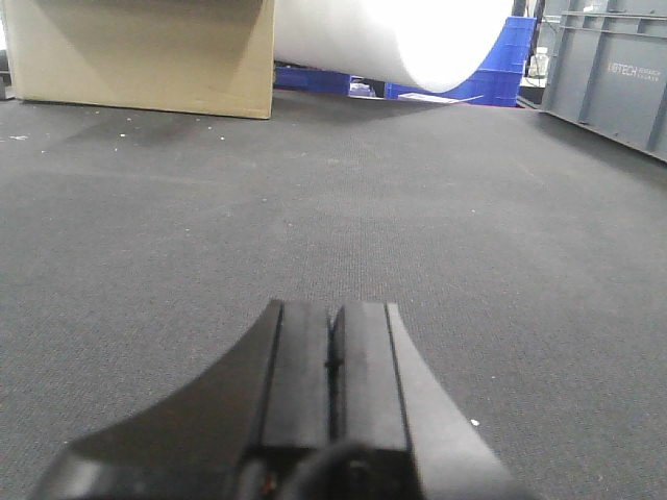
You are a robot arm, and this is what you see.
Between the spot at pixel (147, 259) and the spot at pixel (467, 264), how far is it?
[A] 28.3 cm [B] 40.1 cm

A

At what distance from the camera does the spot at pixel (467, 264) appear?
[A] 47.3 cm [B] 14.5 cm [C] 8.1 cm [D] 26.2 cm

A

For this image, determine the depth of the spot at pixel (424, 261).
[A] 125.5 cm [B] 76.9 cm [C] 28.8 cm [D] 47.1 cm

D

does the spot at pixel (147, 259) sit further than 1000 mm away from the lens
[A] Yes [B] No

B

